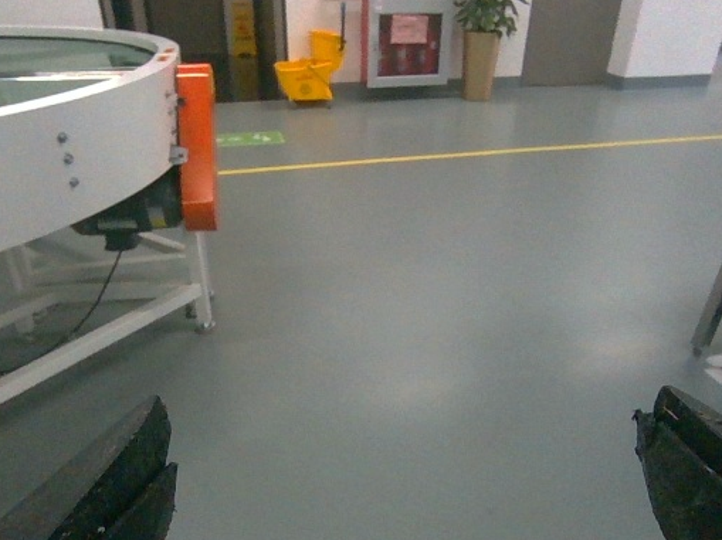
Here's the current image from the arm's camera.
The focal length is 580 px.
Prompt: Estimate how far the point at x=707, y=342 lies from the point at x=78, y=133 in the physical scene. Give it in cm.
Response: I'd say 182.7 cm.

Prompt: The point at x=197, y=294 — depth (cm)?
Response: Maybe 179.1 cm.

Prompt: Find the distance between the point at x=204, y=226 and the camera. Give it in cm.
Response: I'd estimate 151.8 cm.

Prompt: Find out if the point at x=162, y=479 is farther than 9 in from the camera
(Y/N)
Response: N

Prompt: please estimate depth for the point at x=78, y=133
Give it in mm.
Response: The point at x=78, y=133 sits about 1105 mm away.

